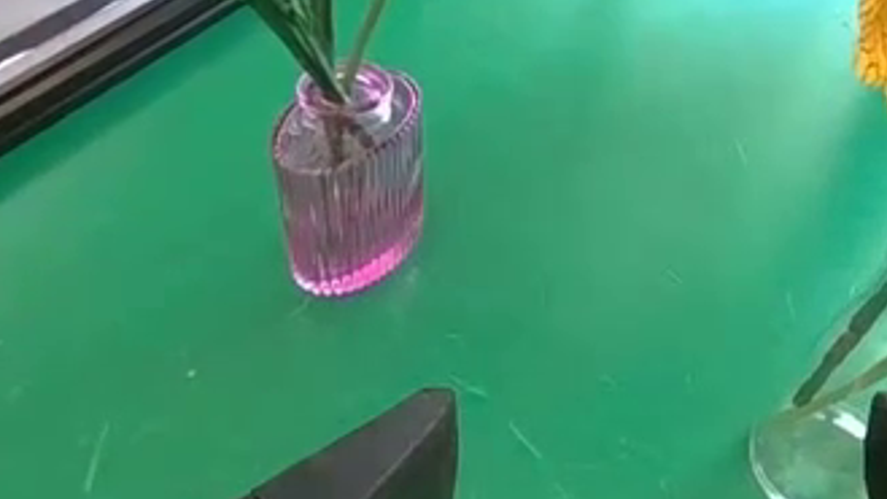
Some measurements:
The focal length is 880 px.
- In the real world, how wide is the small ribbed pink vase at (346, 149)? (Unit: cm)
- Maybe 5.6 cm.
